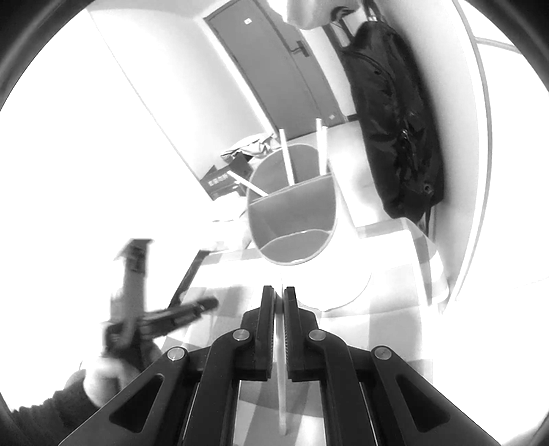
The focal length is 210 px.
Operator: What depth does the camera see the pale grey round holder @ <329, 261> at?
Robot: Depth: 0.197 m.
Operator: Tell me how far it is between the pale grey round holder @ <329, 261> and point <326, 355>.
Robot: Approximately 0.137 m.
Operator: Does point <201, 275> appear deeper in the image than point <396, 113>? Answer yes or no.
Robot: yes
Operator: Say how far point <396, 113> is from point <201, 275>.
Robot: roughly 0.491 m
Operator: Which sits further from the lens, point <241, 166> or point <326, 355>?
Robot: Point <241, 166> sits farther back.
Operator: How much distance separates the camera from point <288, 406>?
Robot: Roughly 0.180 m.
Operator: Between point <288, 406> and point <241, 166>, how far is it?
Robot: Best guess: 1.299 m.
